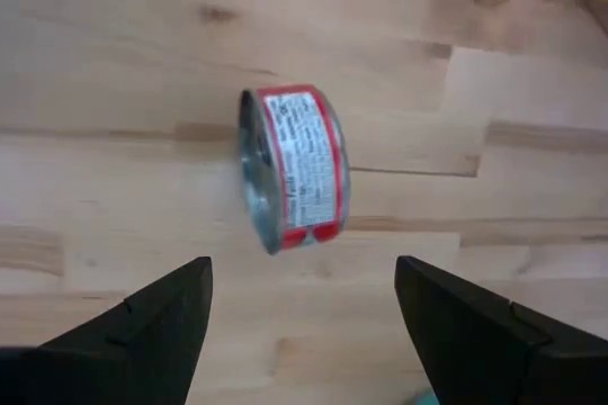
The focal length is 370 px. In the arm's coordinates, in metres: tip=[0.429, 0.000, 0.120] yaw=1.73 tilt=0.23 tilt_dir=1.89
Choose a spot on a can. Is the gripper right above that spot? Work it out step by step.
Can: at (295, 162)
Where the gripper would land: (267, 209)
Error right in the image ~ 0.011 m
Error up in the image ~ 0.023 m
Image right, in the arm's axes = (cos(yaw), sin(yaw)) = (cos(1.73), sin(1.73)) = (-0.159, 0.987)
Image up, in the arm's axes = (-sin(yaw), cos(yaw)) = (-0.987, -0.159)
Move = error right * image right + error up * image up = 0.011 * (-0.159, 0.987) + 0.023 * (-0.987, -0.159) = (-0.024, 0.007) m
Goal = tip + move = (0.429, 0.000) + (-0.024, 0.007) = (0.405, 0.007) m
Length of the move = sqrt((-0.024)**2 + 0.007**2) = 0.025 m
Lined up (within 0.02 m)? 0.025 >= 0.02, so no
